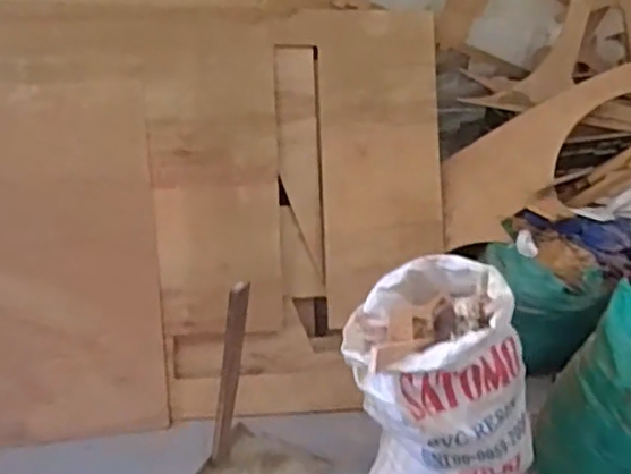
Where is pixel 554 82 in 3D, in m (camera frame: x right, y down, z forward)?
(0.752, -0.486, 2.208)

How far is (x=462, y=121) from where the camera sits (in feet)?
8.81

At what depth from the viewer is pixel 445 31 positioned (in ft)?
7.86

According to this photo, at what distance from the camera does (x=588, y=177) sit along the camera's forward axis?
2246 mm

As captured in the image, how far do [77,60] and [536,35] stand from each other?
60.76 inches

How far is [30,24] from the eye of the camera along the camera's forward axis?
2003 mm

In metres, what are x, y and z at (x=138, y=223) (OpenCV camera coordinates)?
(-0.529, -0.039, 2.021)

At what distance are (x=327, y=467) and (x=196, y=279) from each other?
65.2 cm

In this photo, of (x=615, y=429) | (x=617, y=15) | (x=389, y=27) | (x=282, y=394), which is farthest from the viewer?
(x=617, y=15)

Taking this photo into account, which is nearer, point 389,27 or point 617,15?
point 389,27

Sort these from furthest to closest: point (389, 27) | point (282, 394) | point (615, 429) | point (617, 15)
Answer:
point (617, 15) → point (389, 27) → point (282, 394) → point (615, 429)

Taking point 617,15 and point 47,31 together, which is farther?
point 617,15

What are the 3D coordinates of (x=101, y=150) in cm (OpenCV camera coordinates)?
(-64.1, -25.9, 202.5)

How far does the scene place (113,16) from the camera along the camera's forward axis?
204.2cm

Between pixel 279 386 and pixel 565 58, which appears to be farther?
pixel 565 58

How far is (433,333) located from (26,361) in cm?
122.9

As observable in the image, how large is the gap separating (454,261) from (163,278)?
0.85 metres

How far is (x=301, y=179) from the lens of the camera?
2.08m

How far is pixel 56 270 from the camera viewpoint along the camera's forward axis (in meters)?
2.04

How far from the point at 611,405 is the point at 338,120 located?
43.04 inches

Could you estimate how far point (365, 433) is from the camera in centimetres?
190.9

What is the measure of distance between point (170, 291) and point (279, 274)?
1.064 feet

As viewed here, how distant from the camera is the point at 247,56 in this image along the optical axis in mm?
2089
